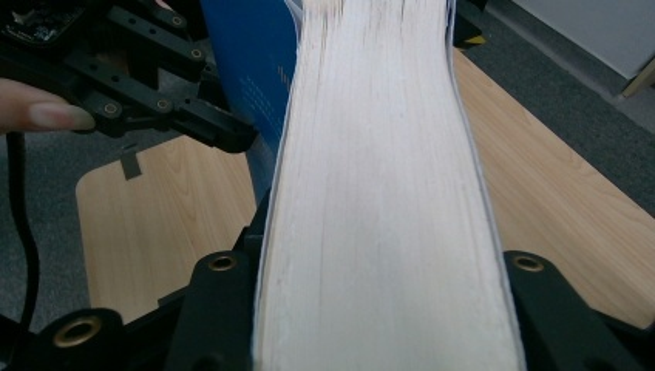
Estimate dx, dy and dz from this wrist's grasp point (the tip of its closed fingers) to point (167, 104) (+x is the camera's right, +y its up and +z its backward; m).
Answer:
(-0.087, 0.046, -0.051)

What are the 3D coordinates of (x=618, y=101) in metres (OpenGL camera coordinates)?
(1.115, 0.321, -1.271)

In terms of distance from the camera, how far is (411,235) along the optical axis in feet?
0.216

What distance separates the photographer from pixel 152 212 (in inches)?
16.20

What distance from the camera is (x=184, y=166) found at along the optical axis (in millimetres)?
448

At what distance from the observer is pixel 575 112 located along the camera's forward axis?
1.248 meters

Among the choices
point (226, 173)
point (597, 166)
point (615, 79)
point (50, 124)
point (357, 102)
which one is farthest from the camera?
point (615, 79)

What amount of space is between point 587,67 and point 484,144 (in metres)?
1.288

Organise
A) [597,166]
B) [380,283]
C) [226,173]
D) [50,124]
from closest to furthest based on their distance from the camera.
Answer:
1. [380,283]
2. [50,124]
3. [226,173]
4. [597,166]

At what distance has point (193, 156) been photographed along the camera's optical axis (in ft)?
1.493

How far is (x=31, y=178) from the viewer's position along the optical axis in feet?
3.951

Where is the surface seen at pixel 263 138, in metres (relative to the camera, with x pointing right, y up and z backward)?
(-0.033, 0.024, -0.175)

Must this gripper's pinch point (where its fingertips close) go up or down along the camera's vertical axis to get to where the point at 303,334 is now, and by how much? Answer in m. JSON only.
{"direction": "down", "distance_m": 0.018}

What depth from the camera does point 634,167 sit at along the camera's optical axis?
3.648ft

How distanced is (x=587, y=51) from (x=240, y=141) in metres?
1.645

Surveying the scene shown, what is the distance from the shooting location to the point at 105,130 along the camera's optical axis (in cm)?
15.9

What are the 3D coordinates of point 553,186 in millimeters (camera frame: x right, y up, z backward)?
(279, -1, -409)

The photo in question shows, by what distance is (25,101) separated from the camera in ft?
0.468

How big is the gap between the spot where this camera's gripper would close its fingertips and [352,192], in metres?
0.042

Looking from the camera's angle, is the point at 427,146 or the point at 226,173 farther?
the point at 226,173

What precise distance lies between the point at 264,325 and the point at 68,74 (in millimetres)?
161

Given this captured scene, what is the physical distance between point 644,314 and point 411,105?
41.1 centimetres

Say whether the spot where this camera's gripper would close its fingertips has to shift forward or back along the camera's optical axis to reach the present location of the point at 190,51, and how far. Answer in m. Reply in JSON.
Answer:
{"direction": "forward", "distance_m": 0.071}

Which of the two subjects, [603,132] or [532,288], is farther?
[603,132]

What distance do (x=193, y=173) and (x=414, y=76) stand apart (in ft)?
1.329

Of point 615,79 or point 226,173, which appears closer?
point 226,173
